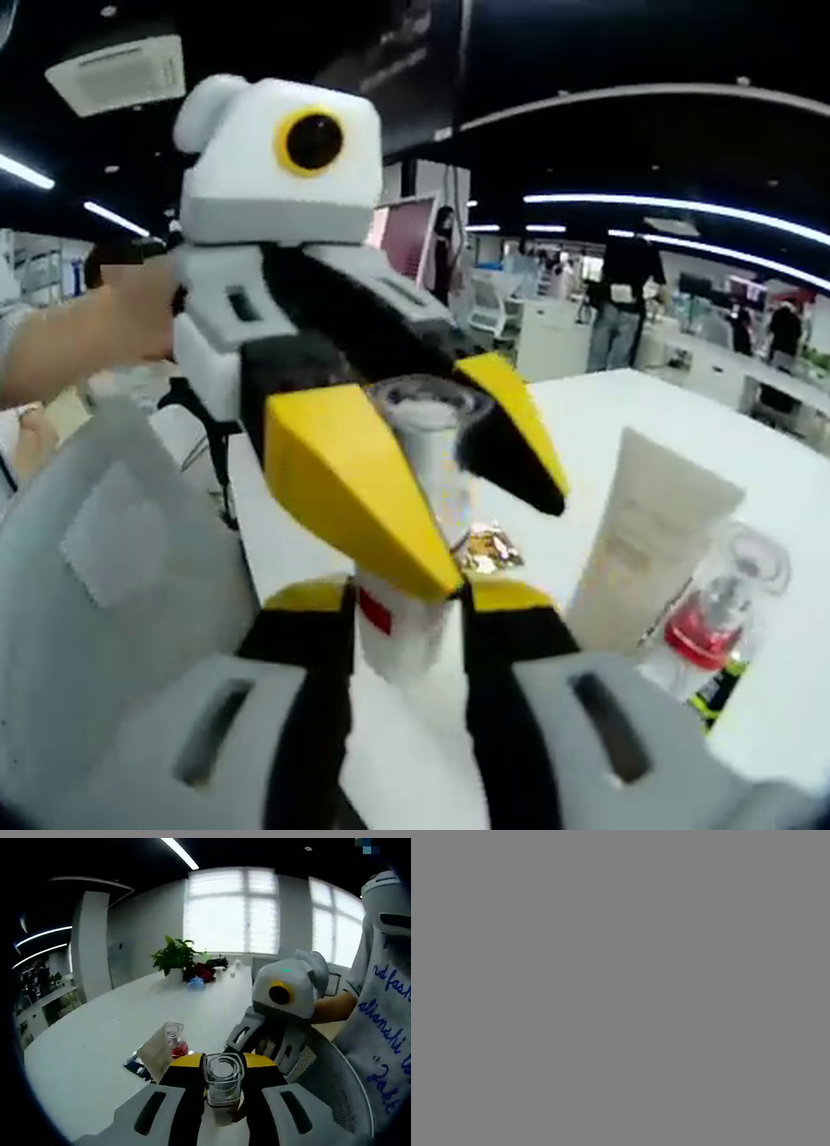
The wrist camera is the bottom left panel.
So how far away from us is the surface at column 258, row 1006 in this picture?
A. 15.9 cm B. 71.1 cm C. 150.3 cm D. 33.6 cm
A. 15.9 cm
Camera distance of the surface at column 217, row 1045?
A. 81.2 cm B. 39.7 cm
B. 39.7 cm
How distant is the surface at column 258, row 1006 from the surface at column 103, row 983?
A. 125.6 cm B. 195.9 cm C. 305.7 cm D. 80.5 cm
C. 305.7 cm
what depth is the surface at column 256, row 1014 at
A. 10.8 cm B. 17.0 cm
B. 17.0 cm
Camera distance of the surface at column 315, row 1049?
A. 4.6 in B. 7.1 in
B. 7.1 in
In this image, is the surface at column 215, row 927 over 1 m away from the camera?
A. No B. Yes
B. Yes
